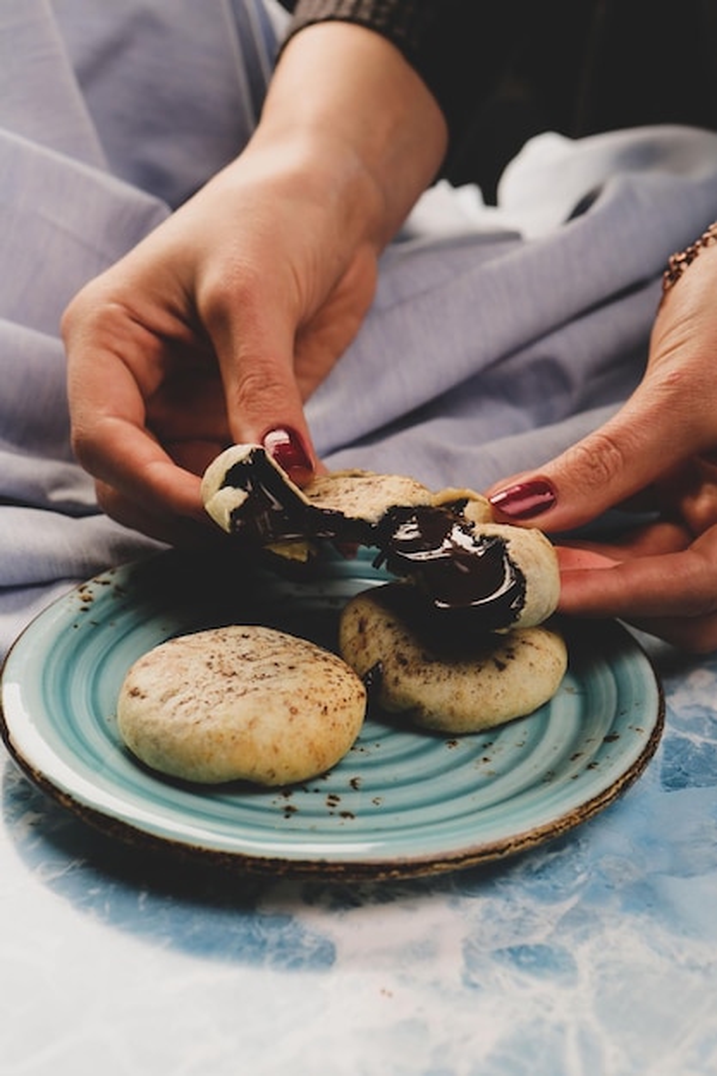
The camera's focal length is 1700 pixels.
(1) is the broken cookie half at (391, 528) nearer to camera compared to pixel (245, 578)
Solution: yes
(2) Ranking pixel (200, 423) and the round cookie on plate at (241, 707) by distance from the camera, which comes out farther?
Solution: pixel (200, 423)
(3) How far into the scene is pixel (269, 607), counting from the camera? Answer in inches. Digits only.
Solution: 21.9
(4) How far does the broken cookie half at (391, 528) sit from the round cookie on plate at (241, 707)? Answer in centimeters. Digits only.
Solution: 7.0
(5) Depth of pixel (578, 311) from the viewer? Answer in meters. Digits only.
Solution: 0.700
